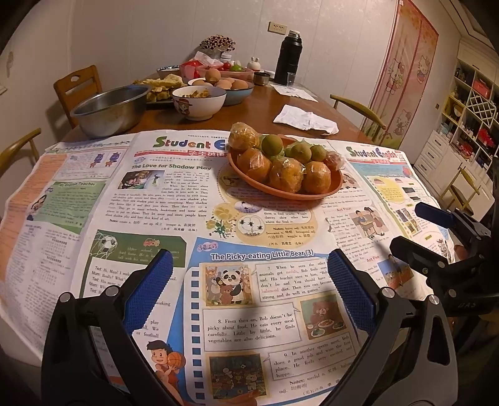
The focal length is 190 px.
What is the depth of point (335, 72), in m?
1.113
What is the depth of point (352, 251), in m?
0.189
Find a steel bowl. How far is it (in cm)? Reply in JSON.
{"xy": [109, 113], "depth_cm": 24.4}
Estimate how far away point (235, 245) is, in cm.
17.7
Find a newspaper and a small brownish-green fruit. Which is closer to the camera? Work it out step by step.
Newspaper: pixel (250, 317), depth: about 13.0 cm
Small brownish-green fruit: pixel (273, 146), depth: about 21.9 cm
Compare the depths: 13.0 < 21.9
Closer to the camera: newspaper
